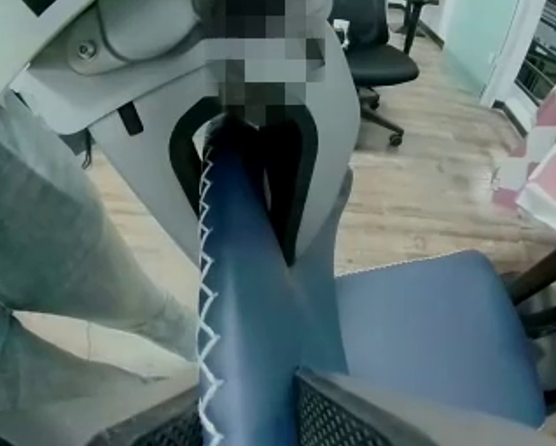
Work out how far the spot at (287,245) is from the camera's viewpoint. 14 cm
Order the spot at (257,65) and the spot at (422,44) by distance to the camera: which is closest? the spot at (257,65)
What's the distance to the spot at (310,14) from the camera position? 9 cm
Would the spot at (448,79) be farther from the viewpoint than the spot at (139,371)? yes
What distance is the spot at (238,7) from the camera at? 7 cm
